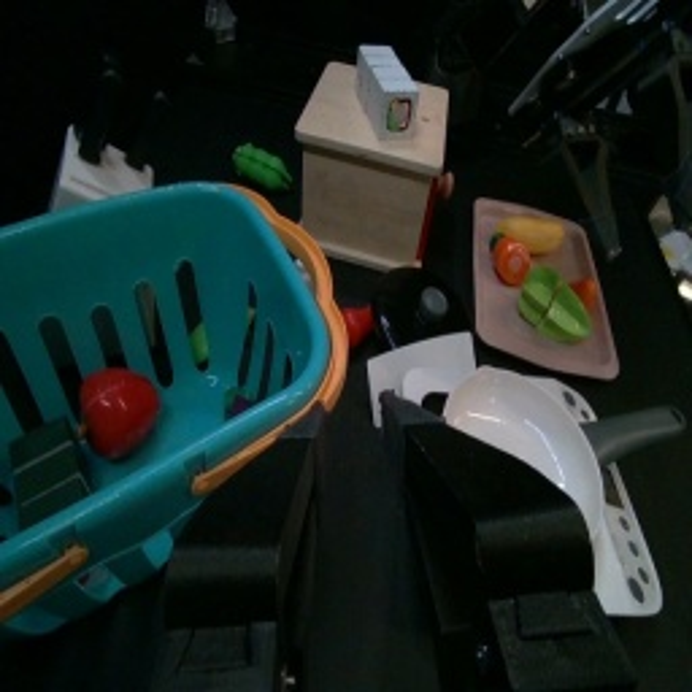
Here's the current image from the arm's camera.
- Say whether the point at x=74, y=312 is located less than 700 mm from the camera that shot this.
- yep
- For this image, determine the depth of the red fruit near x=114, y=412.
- Maybe 317 mm.
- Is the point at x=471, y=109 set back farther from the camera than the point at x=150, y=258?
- yep
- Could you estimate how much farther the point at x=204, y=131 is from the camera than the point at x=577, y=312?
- 193 mm.
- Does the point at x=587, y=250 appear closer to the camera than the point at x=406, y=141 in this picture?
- nope
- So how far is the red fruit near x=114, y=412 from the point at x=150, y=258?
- They're about 93 mm apart.
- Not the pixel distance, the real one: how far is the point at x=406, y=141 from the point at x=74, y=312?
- approx 357 mm
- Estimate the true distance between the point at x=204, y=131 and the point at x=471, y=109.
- Looks like 475 mm.
